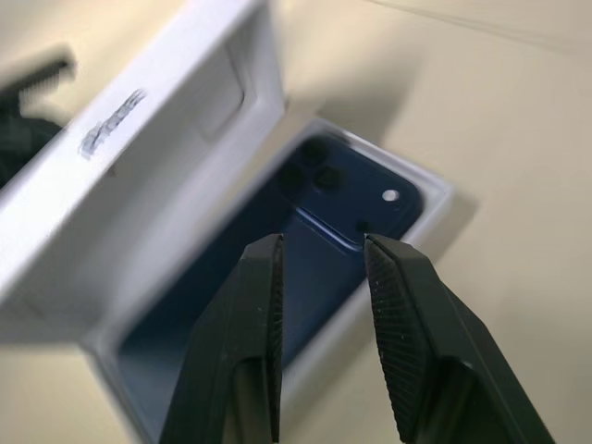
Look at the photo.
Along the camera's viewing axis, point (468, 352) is 0.059 meters out.
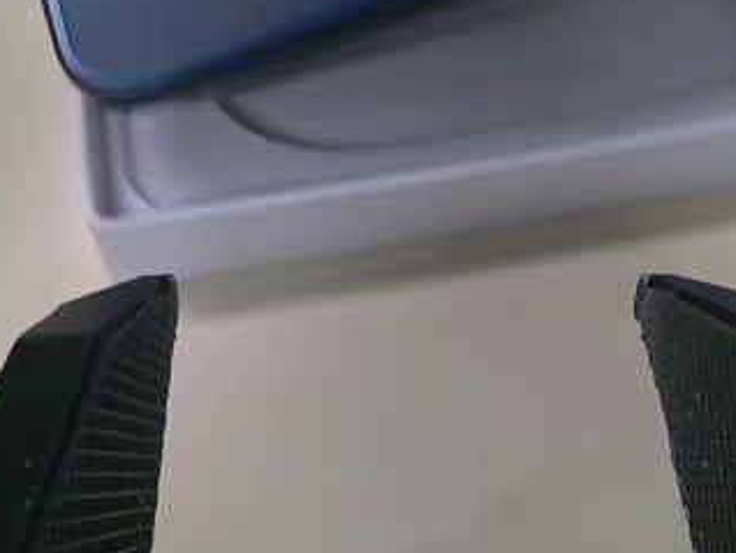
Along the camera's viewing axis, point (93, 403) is 0.071 meters out.
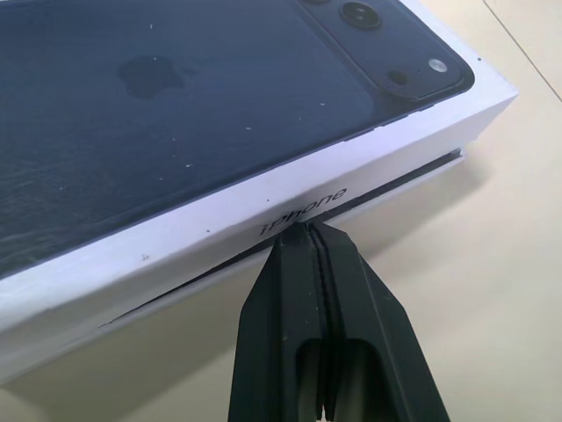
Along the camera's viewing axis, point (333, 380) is 0.063 meters out.
